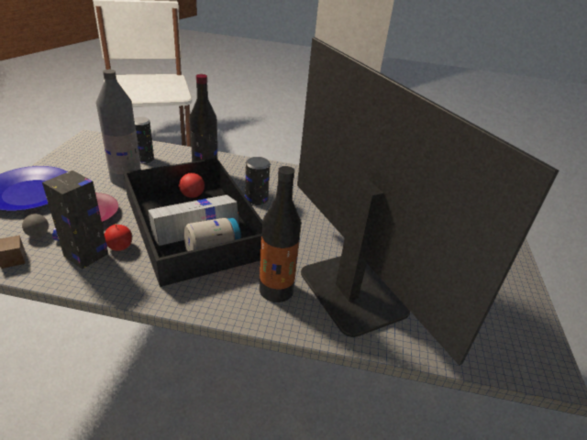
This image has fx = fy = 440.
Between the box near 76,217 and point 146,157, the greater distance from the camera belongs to point 146,157.
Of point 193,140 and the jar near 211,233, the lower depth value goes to the jar near 211,233.
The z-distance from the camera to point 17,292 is 91.4 cm.
